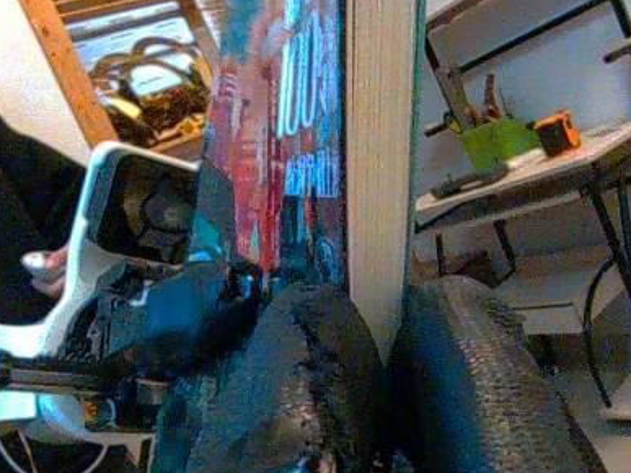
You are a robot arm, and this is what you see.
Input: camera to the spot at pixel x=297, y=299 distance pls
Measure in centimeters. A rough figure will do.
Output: Looks like 8 centimeters.
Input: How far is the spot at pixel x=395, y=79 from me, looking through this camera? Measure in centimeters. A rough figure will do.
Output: 8 centimeters.
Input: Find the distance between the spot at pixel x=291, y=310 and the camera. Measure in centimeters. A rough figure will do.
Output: Depth: 8 centimeters.
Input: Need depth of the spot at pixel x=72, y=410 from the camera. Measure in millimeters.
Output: The camera is 255 millimeters from the spot at pixel x=72, y=410.
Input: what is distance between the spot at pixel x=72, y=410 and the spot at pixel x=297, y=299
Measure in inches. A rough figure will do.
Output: Looks like 8 inches.
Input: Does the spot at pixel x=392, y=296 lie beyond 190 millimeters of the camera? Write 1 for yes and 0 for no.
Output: 0
